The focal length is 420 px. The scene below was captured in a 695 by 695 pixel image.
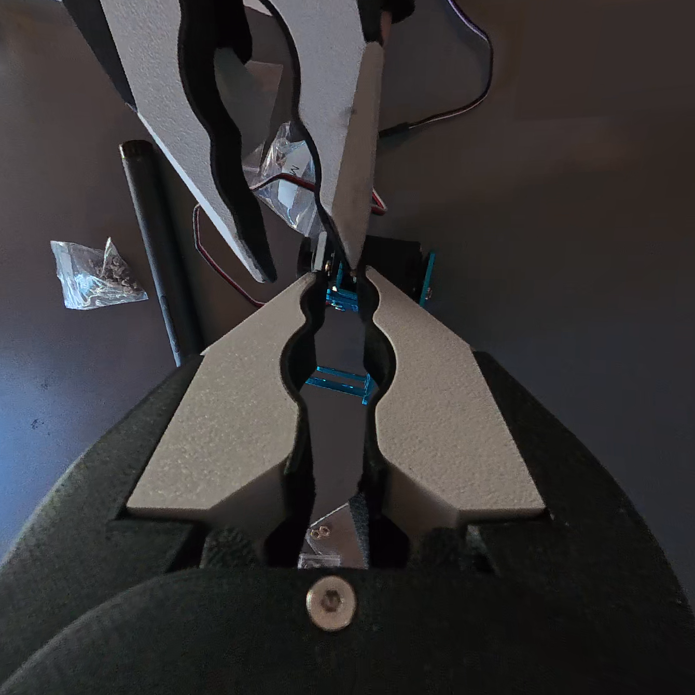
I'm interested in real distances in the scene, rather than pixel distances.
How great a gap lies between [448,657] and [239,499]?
0.116 feet

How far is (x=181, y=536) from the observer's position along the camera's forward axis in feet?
0.208

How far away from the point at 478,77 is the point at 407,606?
7.76 inches

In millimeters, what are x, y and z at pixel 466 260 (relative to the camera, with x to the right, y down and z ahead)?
(54, -41, 187)

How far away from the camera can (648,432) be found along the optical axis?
18.0 centimetres

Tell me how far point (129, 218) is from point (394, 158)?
0.154 metres

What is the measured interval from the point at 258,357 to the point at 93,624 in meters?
0.054

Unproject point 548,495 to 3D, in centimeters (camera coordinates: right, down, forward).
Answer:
(3.2, 2.3, 6.9)

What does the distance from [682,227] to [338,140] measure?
14.6cm

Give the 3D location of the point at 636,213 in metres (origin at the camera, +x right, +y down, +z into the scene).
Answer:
(0.117, -0.055, 0.167)

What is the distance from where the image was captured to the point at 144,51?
0.110m

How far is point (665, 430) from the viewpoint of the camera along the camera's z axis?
17.8 cm

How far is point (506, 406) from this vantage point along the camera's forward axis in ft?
0.273

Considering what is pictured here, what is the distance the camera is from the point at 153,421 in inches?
3.17

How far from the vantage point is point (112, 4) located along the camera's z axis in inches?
4.17

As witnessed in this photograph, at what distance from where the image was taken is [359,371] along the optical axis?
0.211 m

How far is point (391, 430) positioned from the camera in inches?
3.10

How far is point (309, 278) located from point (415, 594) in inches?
3.50
